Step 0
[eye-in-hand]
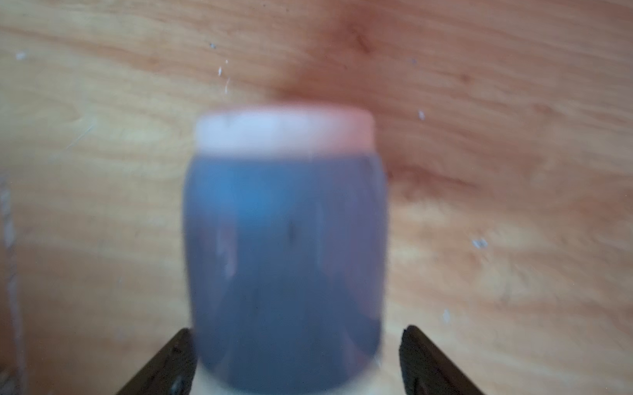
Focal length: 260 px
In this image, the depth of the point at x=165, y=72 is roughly 125 mm.
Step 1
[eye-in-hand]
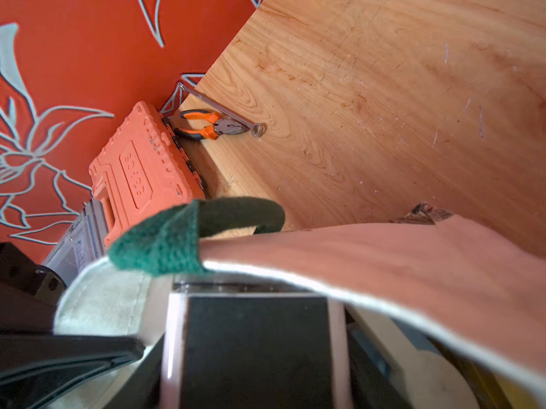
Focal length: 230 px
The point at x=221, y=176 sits 373 mm from the camera.
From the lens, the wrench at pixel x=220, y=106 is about 403 mm away.
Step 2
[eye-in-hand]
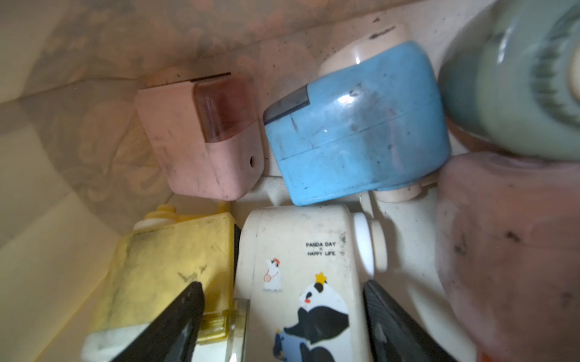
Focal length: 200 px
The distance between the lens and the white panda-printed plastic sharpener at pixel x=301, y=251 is 100 mm.
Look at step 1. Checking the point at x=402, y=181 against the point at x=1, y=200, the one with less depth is the point at x=402, y=181.
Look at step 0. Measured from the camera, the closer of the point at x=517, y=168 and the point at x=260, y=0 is the point at x=260, y=0.
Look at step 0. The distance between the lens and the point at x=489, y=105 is 141 mm.
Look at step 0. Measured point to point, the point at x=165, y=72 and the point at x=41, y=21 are 63 mm apart.
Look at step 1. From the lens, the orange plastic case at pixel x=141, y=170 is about 366 mm away.
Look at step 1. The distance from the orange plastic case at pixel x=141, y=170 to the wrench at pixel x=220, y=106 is 170 mm.
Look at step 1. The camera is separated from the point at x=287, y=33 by 377 mm.
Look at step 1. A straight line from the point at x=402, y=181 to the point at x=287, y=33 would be 291 mm long.
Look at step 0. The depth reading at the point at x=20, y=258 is 129 mm.
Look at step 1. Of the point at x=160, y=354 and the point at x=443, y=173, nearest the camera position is the point at x=160, y=354.
